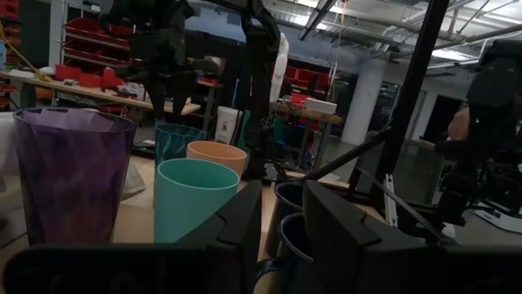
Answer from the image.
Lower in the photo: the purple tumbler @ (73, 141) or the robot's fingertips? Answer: the robot's fingertips
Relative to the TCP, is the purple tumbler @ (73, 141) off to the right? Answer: nope
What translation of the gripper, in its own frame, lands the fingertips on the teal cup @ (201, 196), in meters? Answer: left: 0.061 m, down: 0.057 m, forward: 0.097 m
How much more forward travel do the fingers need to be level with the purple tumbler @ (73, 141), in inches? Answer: 3.9 in
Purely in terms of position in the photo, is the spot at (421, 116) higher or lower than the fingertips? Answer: higher
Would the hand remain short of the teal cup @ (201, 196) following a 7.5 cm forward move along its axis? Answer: yep
